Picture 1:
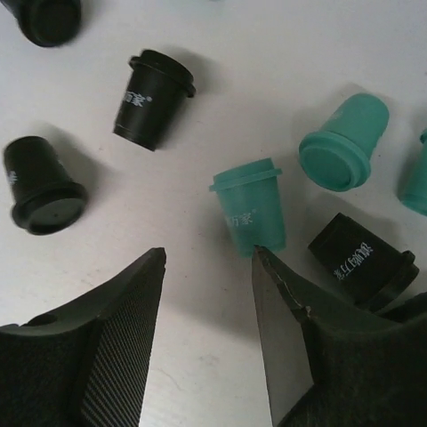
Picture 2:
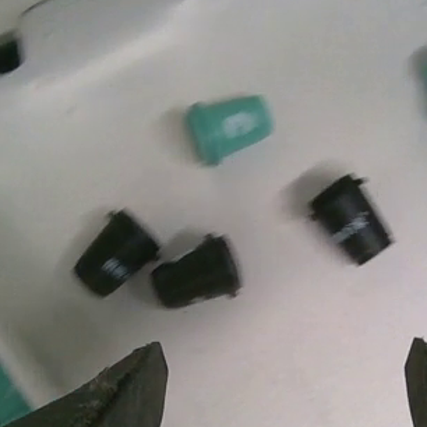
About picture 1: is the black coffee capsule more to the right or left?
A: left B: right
A
